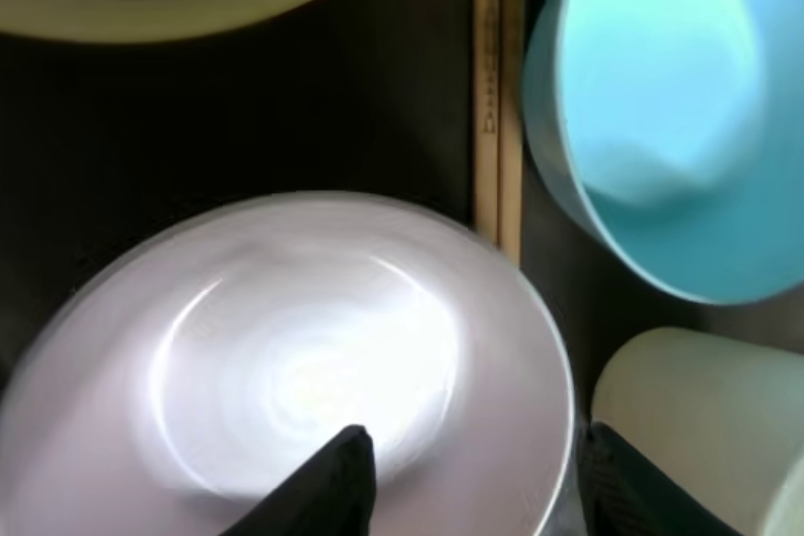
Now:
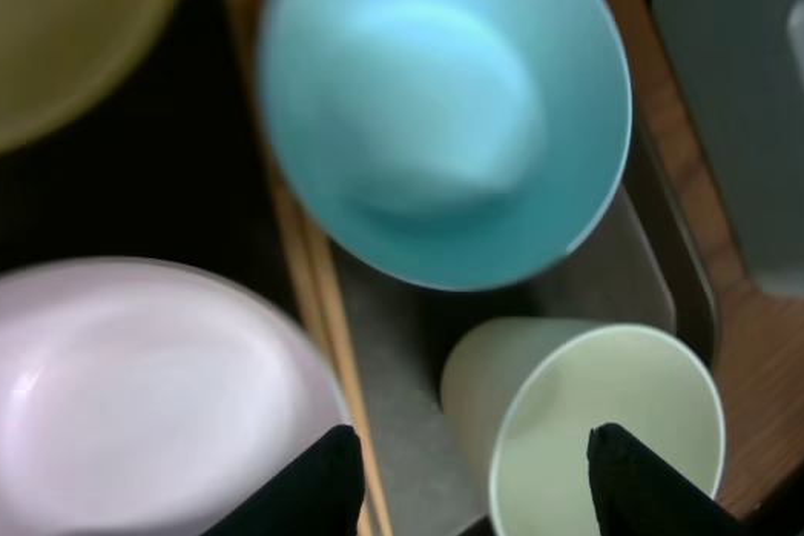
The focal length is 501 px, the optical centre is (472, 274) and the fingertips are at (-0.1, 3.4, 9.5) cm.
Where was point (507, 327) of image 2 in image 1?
[683, 341]
